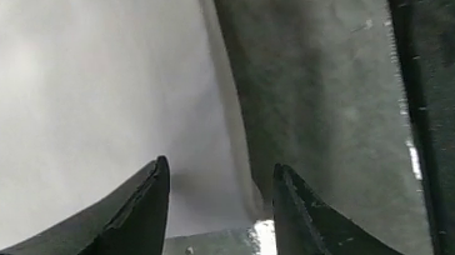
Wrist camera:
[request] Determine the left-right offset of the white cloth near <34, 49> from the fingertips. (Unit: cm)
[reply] 6.4cm to the left or so.
